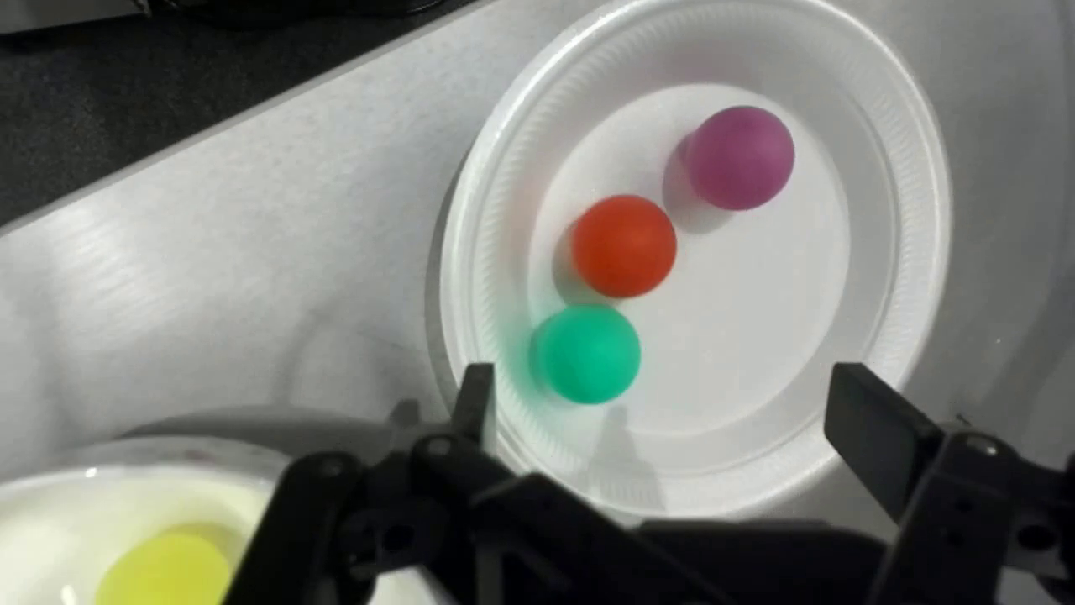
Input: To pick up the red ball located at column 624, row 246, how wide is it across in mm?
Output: approx. 40mm
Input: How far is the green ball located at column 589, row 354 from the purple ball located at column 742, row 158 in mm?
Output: approx. 90mm
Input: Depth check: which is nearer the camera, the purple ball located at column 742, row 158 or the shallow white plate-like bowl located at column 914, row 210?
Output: the purple ball
